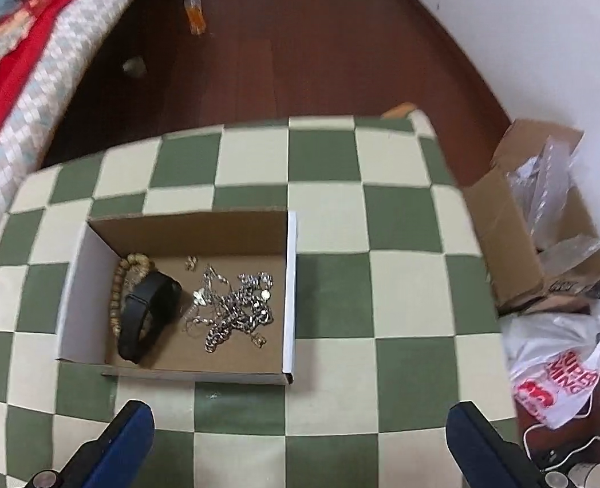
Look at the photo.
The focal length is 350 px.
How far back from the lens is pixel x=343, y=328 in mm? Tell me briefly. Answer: Roughly 280 millimetres from the viewpoint.
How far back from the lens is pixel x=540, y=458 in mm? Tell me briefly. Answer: Roughly 537 millimetres from the viewpoint.
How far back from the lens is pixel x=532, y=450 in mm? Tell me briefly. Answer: Roughly 551 millimetres from the viewpoint.
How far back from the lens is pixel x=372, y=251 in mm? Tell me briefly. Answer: Roughly 312 millimetres from the viewpoint.
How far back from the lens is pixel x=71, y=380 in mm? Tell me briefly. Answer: Roughly 256 millimetres from the viewpoint.
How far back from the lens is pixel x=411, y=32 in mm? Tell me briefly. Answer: Roughly 1294 millimetres from the viewpoint.
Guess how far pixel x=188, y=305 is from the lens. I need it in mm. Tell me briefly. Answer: Roughly 288 millimetres from the viewpoint.
